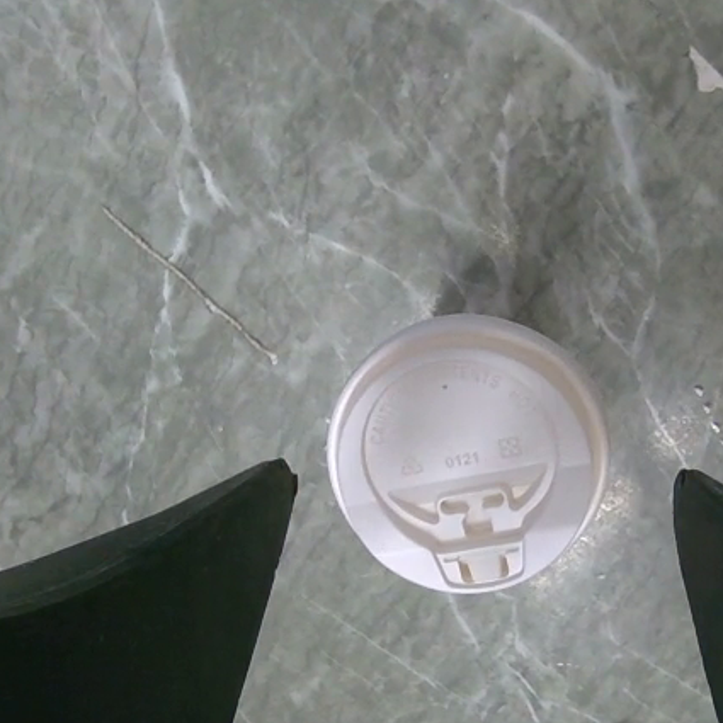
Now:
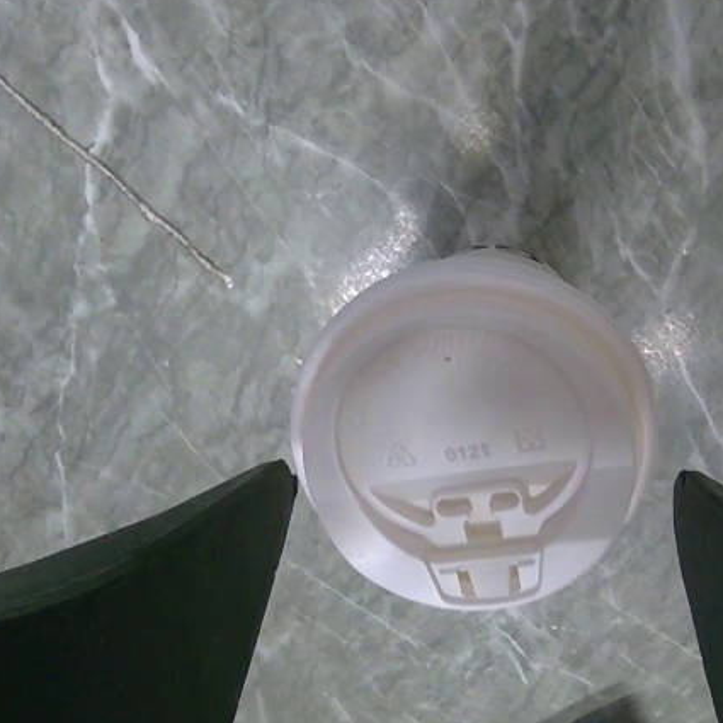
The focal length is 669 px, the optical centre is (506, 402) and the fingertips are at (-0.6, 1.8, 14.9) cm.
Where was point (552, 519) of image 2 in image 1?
[531, 513]
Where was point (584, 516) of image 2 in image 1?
[554, 507]
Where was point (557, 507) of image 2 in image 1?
[534, 504]
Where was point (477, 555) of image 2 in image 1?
[473, 546]
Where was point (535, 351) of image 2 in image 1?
[511, 377]
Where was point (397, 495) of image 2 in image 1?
[409, 500]
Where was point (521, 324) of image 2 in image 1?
[502, 359]
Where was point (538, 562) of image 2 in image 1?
[521, 550]
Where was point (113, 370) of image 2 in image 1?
[175, 436]
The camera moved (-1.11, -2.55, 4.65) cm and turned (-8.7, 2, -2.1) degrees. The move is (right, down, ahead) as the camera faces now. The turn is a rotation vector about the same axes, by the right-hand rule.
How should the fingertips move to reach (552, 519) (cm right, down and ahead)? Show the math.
Same point in image 1: (531, 513)
Lens distortion: small
Corrected for the turn = (531, 513) rotated by (8.7, -2, 2.1) degrees = (505, 411)
Shift in y = 411 − 519 = -108 px
Pixels from centre = 411 − 402 = 9 px
Depth = (focal length × move down − pixels from centre × move ahead) ÷ shift = (669 × (-2.55) − 9 × 4.65) ÷ (-108) = (-1705.95 − 41.85) ÷ (-108) = -1747.8 ÷ (-108) = 16.2 cm
Right of the camera = (x − centre x) × depth ÷ focal length = (552 − 506) × 16.2 ÷ 669 = 1.1 cm
Down from the camera = (y − centre y) × depth ÷ focal length = (519 − 402) × 16.2 ÷ 669 = 2.8 cm
Offset = (right, down, depth) − fingertips = (1.1, 2.8, 16.2) − (-0.6, 1.8, 14.9) = (1.7, 1.0, 1.3) cm
Between the fingers? maybe
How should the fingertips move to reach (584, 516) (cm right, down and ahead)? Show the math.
Same point in image 1: (554, 507)
Lens distortion: small
Corrected for the turn = (554, 507) rotated by (8.7, -2, 2.1) degrees = (528, 406)
Shift in y = 406 − 516 = -110 px
Pixels from centre = 406 − 402 = 4 px
Depth = (focal length × move down − pixels from centre × move ahead) ÷ shift = (669 × (-2.55) − 4 × 4.65) ÷ (-110) = (-1705.95 − 18.6) ÷ (-110) = -1724.55 ÷ (-110) = 15.7 cm
Right of the camera = (x − centre x) × depth ÷ focal length = (584 − 506) × 15.7 ÷ 669 = 1.8 cm
Down from the camera = (y − centre y) × depth ÷ focal length = (516 − 402) × 15.7 ÷ 669 = 2.7 cm
Offset = (right, down, depth) − fingertips = (1.8, 2.7, 15.7) − (-0.6, 1.8, 14.9) = (2.4, 0.9, 0.8) cm
Between the fingers? maybe
